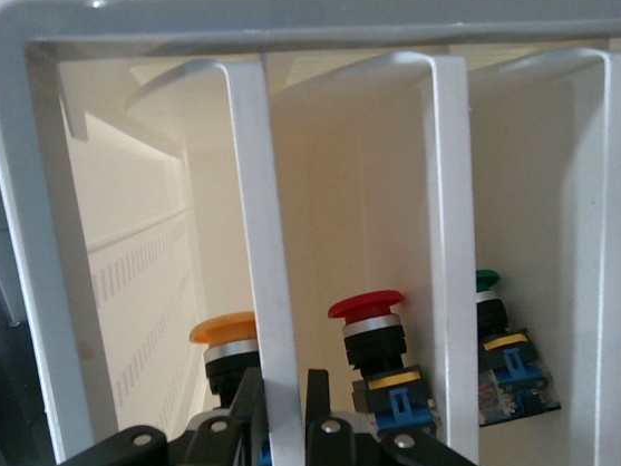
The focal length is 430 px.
Could you figure out which of the spot at pixel x=379, y=239 and the spot at pixel x=359, y=350 is farther away? Answer in JSON. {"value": "spot at pixel x=379, y=239"}
Depth estimate for the spot at pixel x=364, y=113, please. Answer in centimetres. Answer in JSON. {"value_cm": 22.4}
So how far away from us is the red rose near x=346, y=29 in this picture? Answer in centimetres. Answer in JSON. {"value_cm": null}
depth from camera for the button near x=226, y=348
Answer in centimetres. Answer in JSON. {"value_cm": 18.0}
